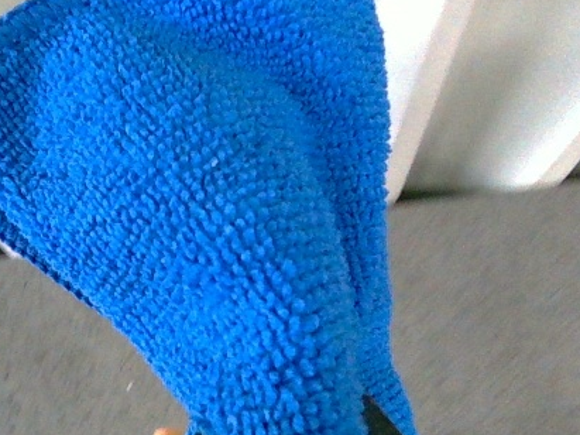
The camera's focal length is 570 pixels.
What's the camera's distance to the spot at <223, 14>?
~9.7 cm.

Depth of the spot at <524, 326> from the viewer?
~49.5 cm.

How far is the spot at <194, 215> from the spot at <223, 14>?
~4.1 cm.

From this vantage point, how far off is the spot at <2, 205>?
~8.2 cm.

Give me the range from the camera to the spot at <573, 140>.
~45.3 cm.

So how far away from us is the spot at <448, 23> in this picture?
~32.6 cm.

